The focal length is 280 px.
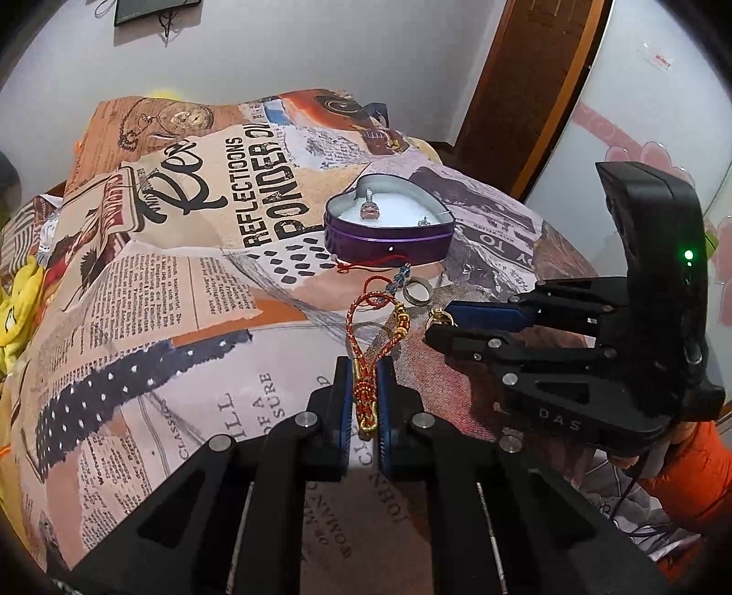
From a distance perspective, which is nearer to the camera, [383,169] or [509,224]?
[509,224]

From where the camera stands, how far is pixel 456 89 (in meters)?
1.630

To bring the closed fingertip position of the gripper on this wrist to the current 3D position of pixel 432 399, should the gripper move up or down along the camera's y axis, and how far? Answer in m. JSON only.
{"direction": "down", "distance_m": 0.022}

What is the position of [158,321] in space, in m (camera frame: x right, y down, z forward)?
(-0.109, 0.014, 0.117)

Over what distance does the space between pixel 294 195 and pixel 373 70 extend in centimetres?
156.4

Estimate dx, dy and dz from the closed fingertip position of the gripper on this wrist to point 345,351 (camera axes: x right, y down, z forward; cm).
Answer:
(-1.1, -0.5, 1.5)

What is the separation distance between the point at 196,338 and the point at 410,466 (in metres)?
0.111

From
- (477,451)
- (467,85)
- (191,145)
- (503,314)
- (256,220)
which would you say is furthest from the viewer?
(467,85)

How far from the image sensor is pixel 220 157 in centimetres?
27.7

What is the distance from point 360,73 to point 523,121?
3.625ft

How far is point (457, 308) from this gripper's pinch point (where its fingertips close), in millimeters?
80

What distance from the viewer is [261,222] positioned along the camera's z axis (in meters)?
0.234

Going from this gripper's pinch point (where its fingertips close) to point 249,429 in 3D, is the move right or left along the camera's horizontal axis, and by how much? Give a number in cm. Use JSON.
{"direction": "left", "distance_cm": 4.9}

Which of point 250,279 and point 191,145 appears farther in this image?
point 191,145

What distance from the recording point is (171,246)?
0.577 ft

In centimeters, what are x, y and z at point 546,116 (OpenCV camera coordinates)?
(115.1, -114.0, 124.7)

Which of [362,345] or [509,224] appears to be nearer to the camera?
[362,345]

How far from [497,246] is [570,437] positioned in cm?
20.2

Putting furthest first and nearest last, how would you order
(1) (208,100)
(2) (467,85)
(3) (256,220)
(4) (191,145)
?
(2) (467,85)
(1) (208,100)
(4) (191,145)
(3) (256,220)

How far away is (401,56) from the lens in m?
1.241

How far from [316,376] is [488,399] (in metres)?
0.098

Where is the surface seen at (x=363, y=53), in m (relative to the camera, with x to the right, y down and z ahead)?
(-0.021, -1.346, 1.132)

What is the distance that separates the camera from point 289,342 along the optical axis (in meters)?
0.135

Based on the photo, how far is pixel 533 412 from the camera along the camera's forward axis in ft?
0.289

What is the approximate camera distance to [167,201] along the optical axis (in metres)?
0.210

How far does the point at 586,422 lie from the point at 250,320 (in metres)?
0.158

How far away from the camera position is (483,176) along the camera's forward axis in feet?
6.165
